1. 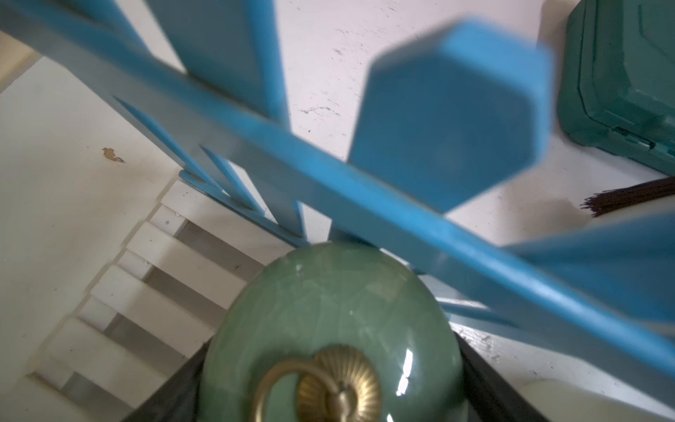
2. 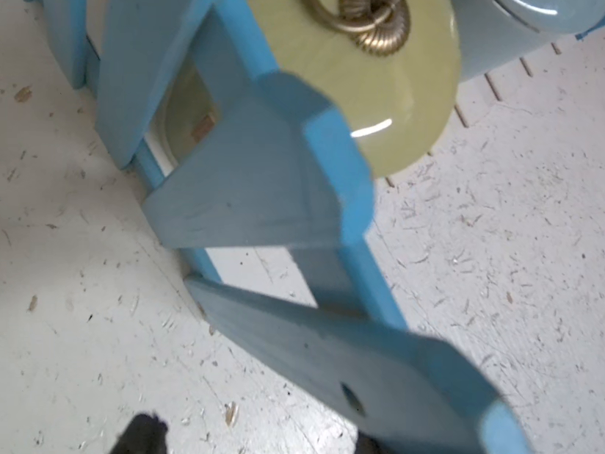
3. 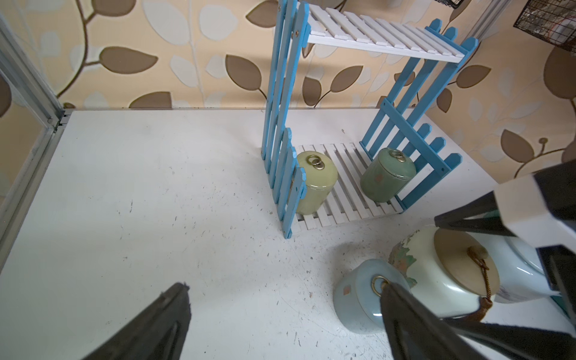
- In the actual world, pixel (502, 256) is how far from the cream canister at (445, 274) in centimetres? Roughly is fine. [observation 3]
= 14
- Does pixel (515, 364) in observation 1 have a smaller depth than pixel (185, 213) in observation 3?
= yep
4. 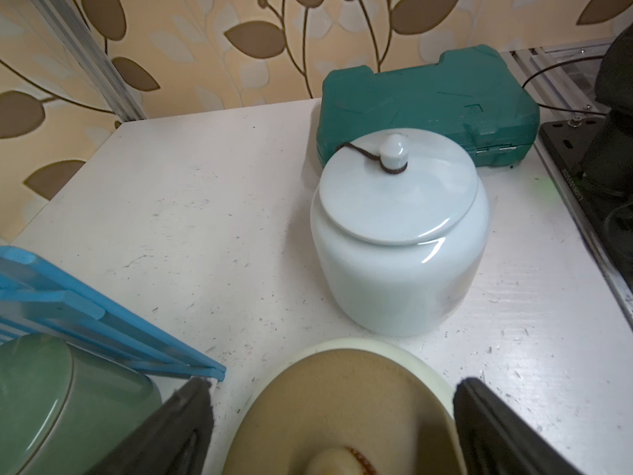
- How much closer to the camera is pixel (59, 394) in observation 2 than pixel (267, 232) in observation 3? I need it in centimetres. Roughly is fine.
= 18
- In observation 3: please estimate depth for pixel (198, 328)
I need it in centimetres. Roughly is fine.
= 27
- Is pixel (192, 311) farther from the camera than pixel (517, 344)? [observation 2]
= nope
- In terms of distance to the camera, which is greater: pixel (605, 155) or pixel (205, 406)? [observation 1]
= pixel (605, 155)
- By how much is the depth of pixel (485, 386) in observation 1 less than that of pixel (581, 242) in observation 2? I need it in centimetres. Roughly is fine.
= 25
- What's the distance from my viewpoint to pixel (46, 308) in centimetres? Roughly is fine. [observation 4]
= 14
